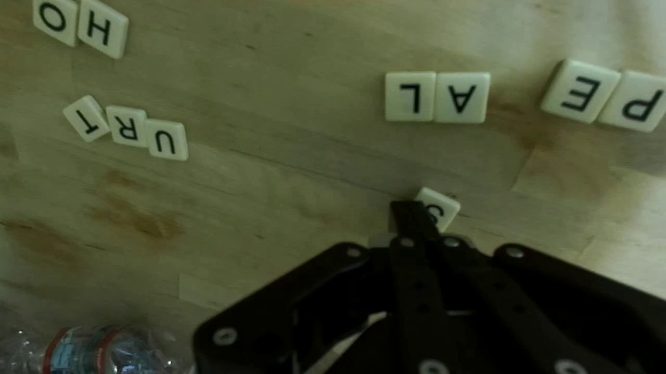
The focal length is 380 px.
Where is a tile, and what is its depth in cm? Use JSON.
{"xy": [584, 83], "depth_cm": 13.3}
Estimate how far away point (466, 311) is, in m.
0.100
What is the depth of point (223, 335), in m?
0.085
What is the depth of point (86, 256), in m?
0.243
